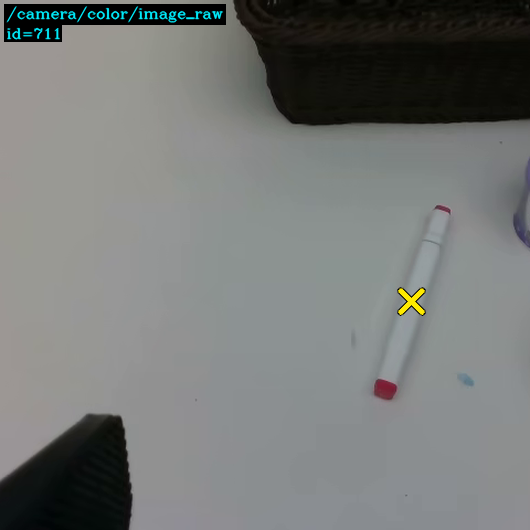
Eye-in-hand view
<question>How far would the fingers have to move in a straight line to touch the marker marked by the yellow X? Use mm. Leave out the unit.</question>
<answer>428</answer>
